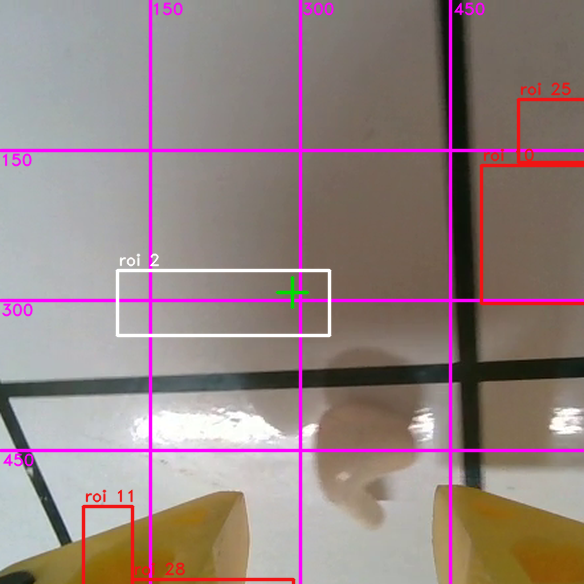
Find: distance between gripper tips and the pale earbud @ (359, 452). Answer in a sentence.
The separation between the fingertips and the pale earbud @ (359, 452) measures 14 millimetres.

